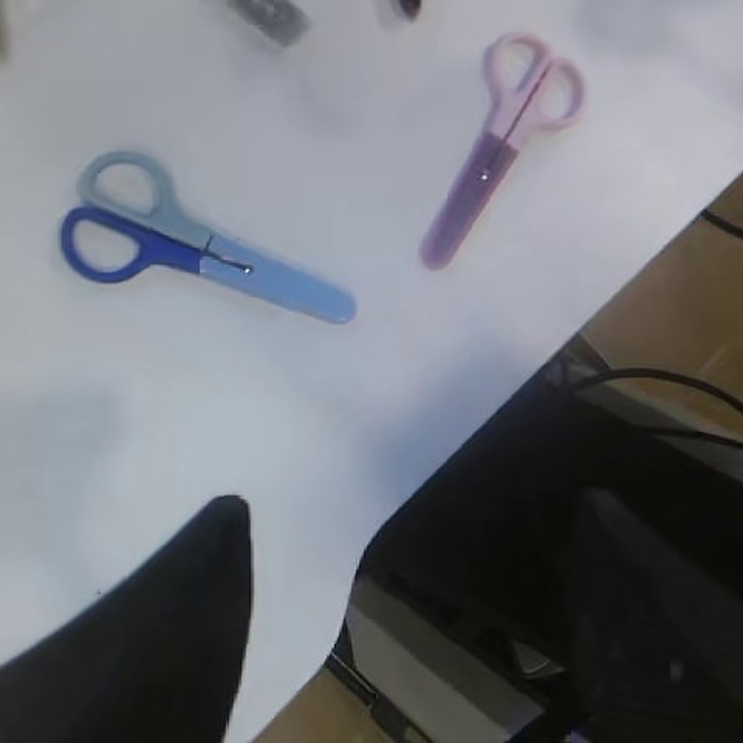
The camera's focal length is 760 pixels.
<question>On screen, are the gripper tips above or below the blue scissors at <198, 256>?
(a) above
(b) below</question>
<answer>(b)</answer>
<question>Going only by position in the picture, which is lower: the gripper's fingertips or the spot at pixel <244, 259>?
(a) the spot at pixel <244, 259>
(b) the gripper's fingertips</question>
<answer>(b)</answer>
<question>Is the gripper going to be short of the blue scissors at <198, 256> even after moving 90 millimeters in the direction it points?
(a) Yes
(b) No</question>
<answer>(a)</answer>
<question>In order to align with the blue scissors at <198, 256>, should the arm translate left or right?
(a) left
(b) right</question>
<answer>(a)</answer>
